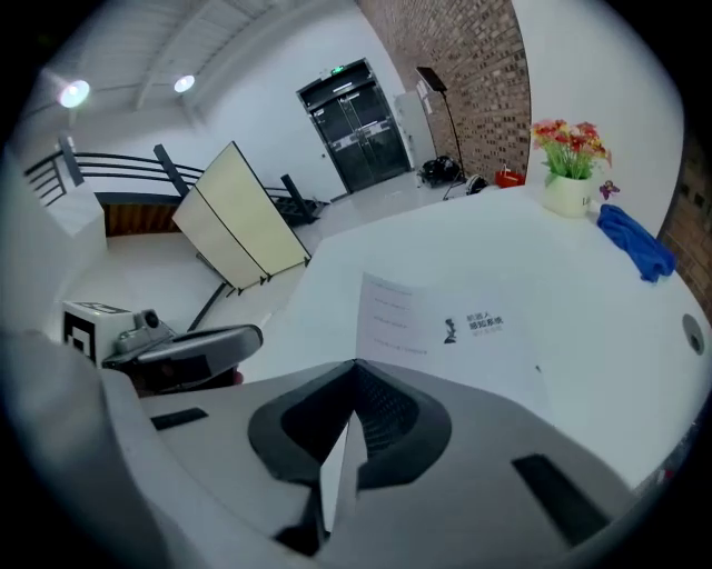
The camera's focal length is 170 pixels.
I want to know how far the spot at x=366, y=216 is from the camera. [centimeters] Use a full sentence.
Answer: Seen from the camera, the spot at x=366, y=216 lies at a depth of 282.5 centimeters.
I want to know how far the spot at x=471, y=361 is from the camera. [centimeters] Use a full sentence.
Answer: Seen from the camera, the spot at x=471, y=361 lies at a depth of 14.3 centimeters.
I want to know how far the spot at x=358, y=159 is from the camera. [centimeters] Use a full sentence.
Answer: Seen from the camera, the spot at x=358, y=159 lies at a depth of 405.1 centimeters.
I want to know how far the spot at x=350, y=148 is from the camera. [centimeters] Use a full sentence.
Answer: Seen from the camera, the spot at x=350, y=148 lies at a depth of 386.4 centimeters.
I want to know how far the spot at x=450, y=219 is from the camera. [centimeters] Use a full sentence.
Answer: Seen from the camera, the spot at x=450, y=219 lies at a depth of 33.4 centimeters.
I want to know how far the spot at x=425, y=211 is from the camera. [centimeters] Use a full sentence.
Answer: Seen from the camera, the spot at x=425, y=211 lies at a depth of 40.1 centimeters.
